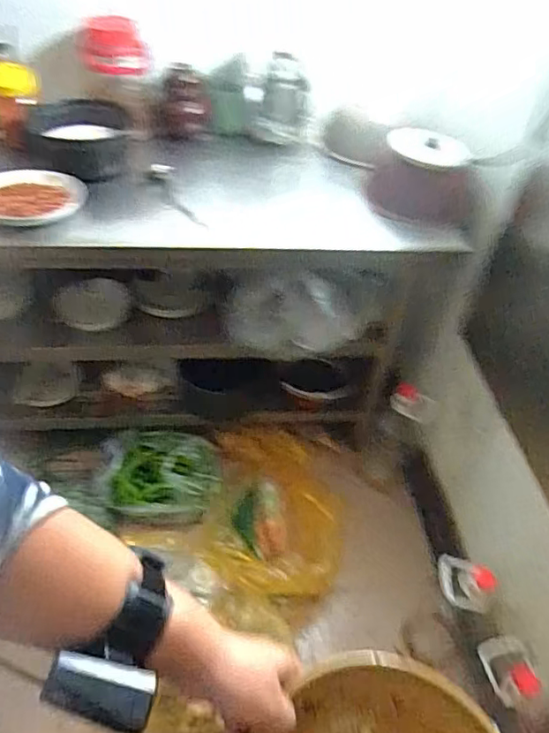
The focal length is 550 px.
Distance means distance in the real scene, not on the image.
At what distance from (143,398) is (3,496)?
1.292 meters

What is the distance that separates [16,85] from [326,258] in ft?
2.461

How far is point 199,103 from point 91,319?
0.600 meters

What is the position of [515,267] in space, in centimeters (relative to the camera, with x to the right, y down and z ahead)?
(58.0, -24.0, 133.4)

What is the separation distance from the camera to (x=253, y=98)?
1399 millimetres

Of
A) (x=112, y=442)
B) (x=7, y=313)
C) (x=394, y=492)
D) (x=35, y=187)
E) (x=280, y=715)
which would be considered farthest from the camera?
(x=394, y=492)

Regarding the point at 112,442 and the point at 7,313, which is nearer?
the point at 7,313

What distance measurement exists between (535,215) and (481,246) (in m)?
0.142

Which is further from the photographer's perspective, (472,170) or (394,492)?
(394,492)

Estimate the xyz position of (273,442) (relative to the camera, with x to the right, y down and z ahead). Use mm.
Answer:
(-4, 234, 1716)

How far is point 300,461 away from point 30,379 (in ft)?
2.714

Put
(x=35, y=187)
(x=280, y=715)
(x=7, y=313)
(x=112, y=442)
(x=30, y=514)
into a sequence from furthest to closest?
(x=112, y=442)
(x=7, y=313)
(x=35, y=187)
(x=280, y=715)
(x=30, y=514)

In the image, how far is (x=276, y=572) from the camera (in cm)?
133.1

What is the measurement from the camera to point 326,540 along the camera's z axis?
1482 millimetres

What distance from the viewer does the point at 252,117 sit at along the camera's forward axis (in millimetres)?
1430

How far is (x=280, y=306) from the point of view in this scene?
1.321m

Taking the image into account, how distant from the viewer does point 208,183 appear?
1.271 m

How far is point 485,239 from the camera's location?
1320 mm

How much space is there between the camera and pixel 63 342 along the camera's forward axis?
138.8 centimetres

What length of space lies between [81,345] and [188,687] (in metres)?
1.113

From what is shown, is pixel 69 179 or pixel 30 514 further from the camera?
pixel 69 179

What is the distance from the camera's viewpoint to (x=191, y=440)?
1.601 metres

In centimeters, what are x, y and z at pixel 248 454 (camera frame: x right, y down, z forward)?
(-8.0, 27.1, 170.6)
